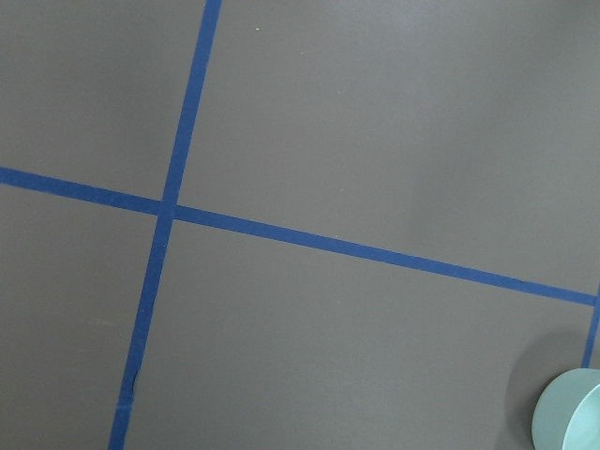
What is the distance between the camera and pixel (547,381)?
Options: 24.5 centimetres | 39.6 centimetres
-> 39.6 centimetres
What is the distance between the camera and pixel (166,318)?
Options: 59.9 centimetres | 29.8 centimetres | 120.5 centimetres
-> 29.8 centimetres
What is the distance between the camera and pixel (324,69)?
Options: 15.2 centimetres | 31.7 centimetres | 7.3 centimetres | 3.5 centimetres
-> 31.7 centimetres
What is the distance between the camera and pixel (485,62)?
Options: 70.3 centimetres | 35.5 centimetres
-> 35.5 centimetres
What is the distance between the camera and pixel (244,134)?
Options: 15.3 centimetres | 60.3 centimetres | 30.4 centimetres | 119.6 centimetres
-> 30.4 centimetres
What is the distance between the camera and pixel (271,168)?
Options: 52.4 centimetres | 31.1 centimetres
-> 31.1 centimetres
